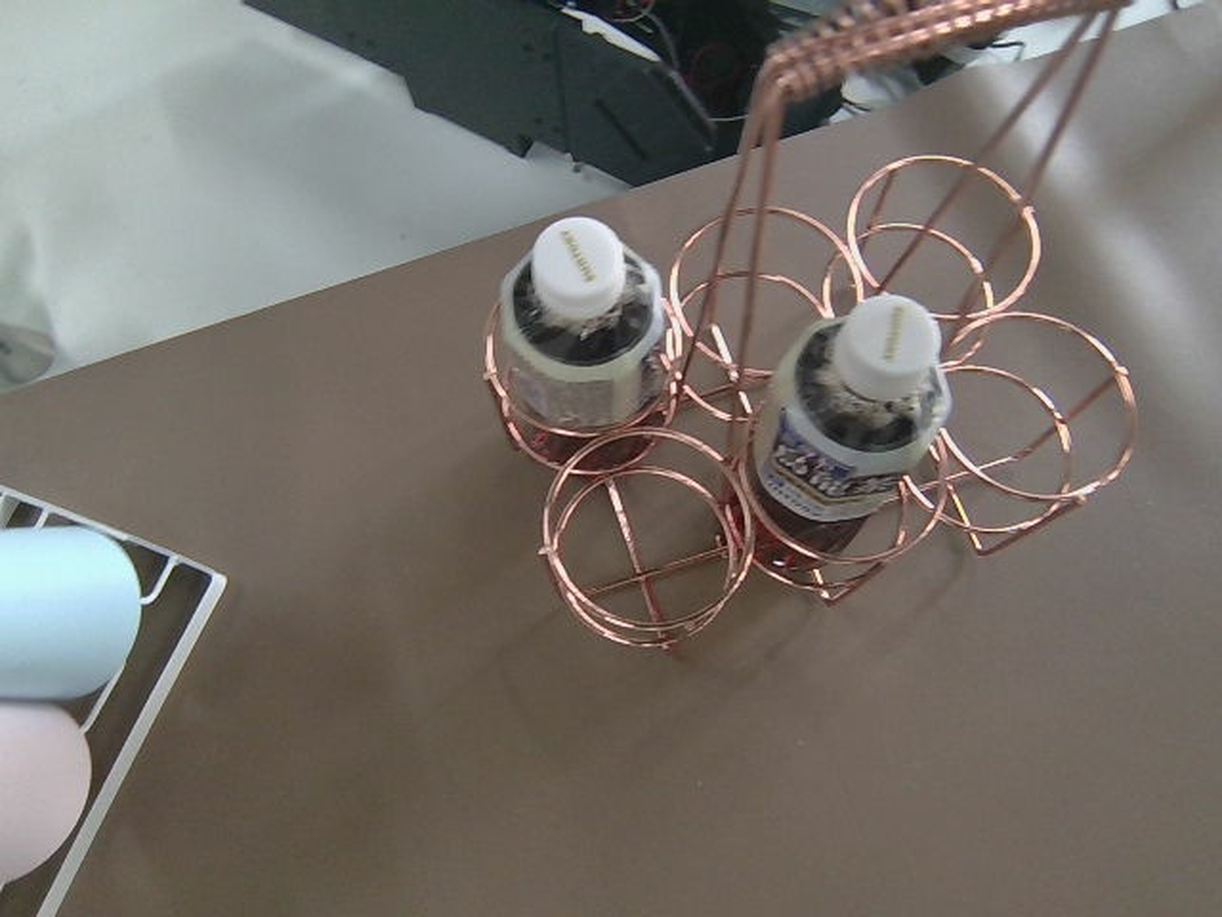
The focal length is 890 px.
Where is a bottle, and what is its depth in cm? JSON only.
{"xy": [854, 409], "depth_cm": 29.8}
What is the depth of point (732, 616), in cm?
47.4
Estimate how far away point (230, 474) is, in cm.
50.2
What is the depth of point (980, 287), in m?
0.527
